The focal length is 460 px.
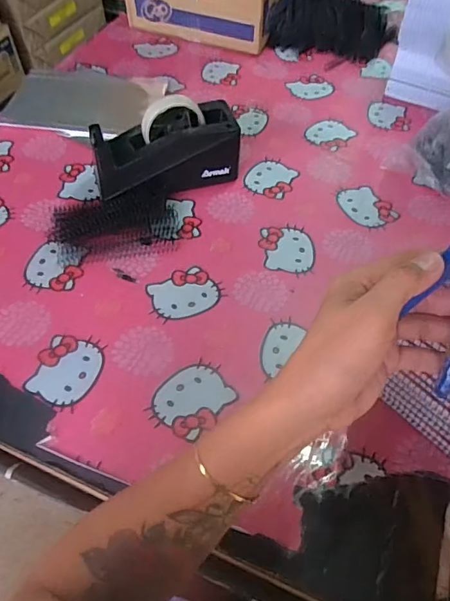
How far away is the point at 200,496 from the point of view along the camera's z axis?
0.29 m

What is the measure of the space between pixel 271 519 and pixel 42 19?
2588 millimetres

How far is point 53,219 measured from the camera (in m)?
0.64

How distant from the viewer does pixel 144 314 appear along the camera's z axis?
555mm

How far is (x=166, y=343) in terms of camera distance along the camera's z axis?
532 millimetres

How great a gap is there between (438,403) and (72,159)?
2.007ft

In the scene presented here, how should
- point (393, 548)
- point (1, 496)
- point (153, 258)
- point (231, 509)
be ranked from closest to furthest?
point (231, 509) → point (393, 548) → point (153, 258) → point (1, 496)

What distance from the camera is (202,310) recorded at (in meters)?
0.56

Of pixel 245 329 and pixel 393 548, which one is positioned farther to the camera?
pixel 245 329

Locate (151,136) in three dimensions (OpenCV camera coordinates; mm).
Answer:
(-100, -224, 631)

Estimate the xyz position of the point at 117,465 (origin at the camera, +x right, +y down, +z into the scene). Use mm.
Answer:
(-104, 161, 452)

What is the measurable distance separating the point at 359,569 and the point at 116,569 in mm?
227

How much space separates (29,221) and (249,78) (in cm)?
50.0

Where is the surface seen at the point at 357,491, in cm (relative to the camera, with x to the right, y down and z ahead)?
(12.8, 18.3, 44.5)

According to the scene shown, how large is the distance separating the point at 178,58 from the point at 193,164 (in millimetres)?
385

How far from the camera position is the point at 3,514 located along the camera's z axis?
3.967 feet

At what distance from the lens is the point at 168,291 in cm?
57.8

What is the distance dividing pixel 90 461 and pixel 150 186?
37.6 centimetres

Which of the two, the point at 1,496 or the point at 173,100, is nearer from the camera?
the point at 173,100

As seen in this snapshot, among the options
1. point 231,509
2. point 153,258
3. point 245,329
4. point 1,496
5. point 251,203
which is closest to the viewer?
point 231,509

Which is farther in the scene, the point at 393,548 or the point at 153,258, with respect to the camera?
the point at 153,258

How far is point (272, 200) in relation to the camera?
0.68 m

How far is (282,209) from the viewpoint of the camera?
26.33 inches
